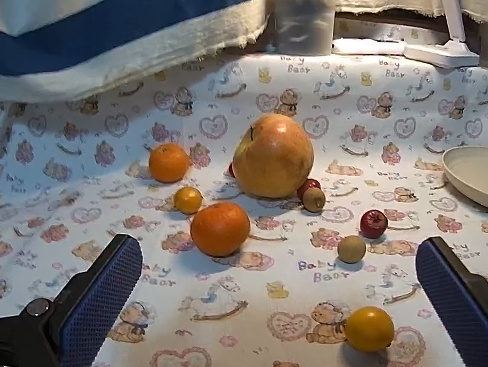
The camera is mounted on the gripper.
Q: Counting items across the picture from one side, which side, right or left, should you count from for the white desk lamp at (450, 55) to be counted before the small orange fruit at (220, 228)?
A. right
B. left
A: A.
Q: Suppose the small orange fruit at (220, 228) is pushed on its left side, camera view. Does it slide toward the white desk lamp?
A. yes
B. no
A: A.
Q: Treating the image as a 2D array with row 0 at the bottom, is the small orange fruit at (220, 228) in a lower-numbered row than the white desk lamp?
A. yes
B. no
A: A.
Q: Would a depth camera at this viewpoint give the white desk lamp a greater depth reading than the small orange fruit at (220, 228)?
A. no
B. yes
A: B.
